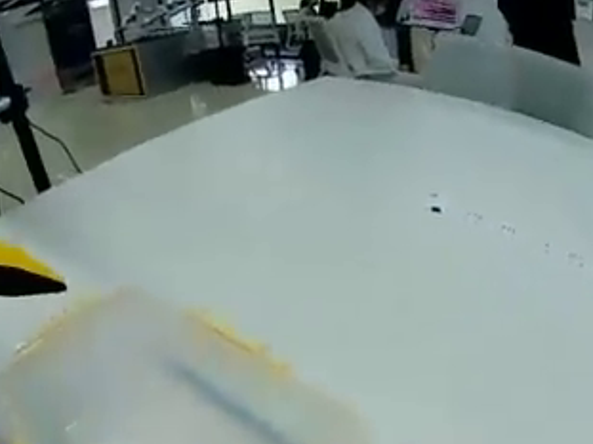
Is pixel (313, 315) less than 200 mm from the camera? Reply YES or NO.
NO
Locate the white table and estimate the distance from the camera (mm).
(456, 263), 343 mm
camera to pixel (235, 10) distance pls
5070 mm
